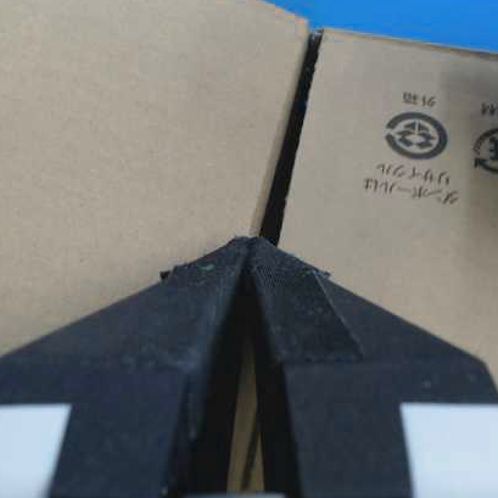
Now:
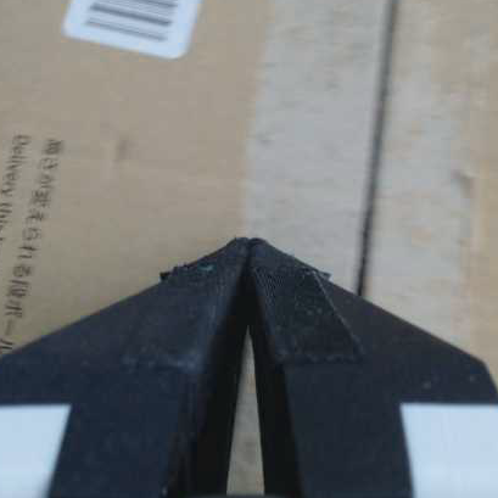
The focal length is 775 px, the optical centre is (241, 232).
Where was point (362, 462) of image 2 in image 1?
on the gripper
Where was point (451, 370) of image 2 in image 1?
on the gripper
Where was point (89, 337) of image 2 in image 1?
on the gripper
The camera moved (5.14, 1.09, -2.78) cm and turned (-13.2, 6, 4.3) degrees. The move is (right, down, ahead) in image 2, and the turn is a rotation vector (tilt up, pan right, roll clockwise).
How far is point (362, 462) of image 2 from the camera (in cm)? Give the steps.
In image 1: it moves with the camera, so can't triangulate
Estimated depth: about 6.5 cm
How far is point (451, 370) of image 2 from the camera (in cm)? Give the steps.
In image 1: it moves with the camera, so can't triangulate
Estimated depth: about 7.7 cm
